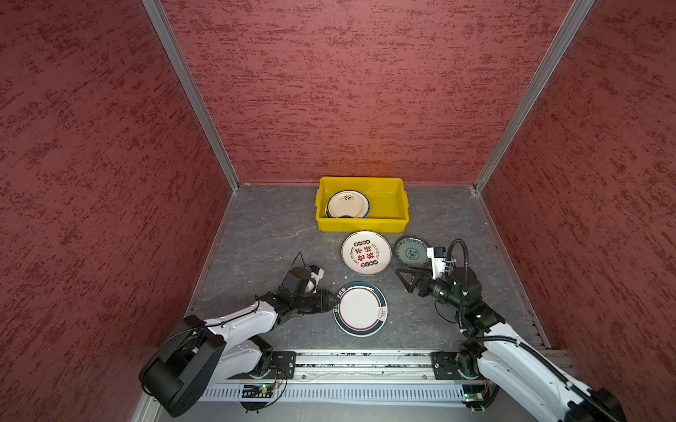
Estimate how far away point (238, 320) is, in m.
0.522
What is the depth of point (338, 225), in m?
1.061
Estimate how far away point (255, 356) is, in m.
0.621
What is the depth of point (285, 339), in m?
0.801
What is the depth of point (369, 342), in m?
0.799
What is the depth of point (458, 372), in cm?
74.0
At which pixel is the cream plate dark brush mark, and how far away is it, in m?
(342, 203), 1.112 m
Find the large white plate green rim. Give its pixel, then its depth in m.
(362, 310), 0.856 m
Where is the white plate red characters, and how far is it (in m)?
(367, 253), 1.004 m
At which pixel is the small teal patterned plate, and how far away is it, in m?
(410, 251), 1.010 m
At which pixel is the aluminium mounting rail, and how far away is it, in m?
(298, 377), 0.741 m
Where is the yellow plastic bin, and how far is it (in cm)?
(389, 203), 115.0 cm
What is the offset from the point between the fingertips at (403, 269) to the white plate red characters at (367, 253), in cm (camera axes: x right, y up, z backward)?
-10.0, 1.9, -19.6
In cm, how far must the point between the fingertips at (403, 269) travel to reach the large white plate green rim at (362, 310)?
20.1
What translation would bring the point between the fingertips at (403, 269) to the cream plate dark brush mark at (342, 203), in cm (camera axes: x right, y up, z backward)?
-19.8, 21.5, -30.3
